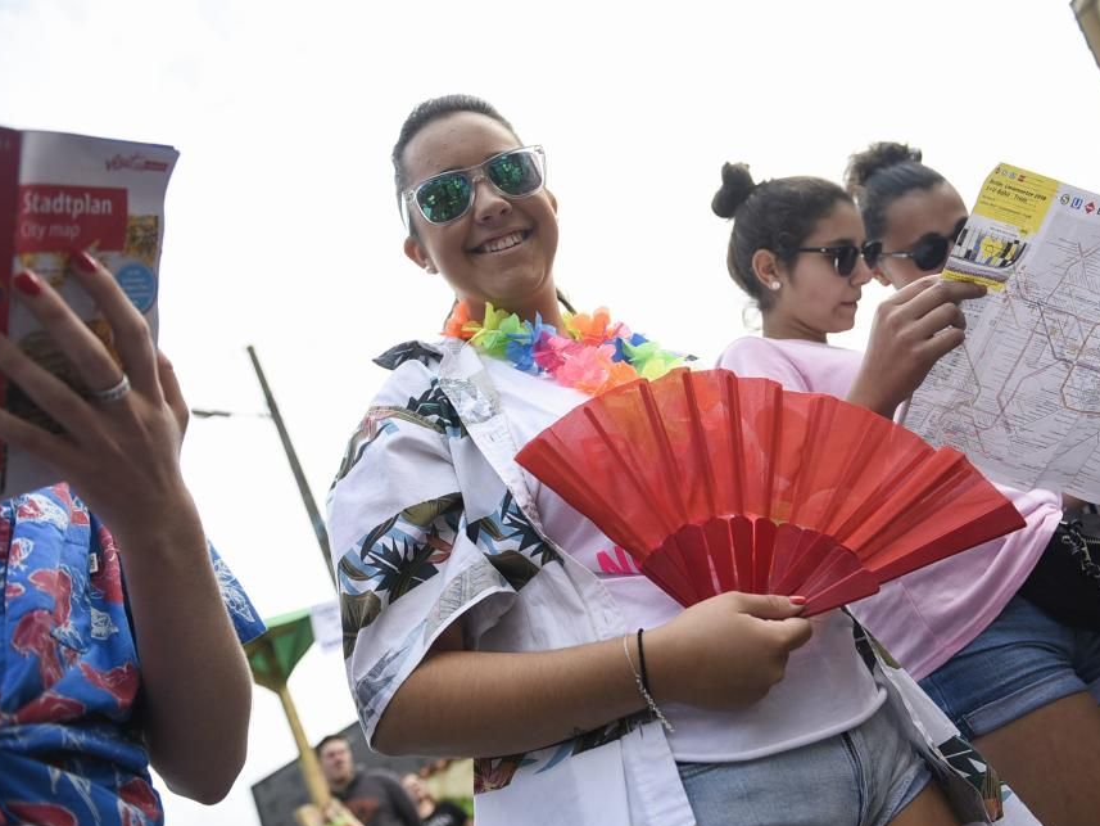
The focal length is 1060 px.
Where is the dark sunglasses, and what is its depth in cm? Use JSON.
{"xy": [462, 183], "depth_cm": 102.5}
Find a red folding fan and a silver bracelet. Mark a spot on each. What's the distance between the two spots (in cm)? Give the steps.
Red folding fan: at (764, 490), depth ≈ 81.5 cm
Silver bracelet: at (641, 685), depth ≈ 74.8 cm
Offset across the image ≈ 16.4 cm
Depth offset = 81.5 - 74.8 = 6.7 cm
Straight-line distance = √(offset across the image² + depth offset²) = √(16.4² + 6.7²) = 17.7 cm
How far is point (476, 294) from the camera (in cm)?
107.0
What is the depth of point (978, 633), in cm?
101.1
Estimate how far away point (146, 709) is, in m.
0.78
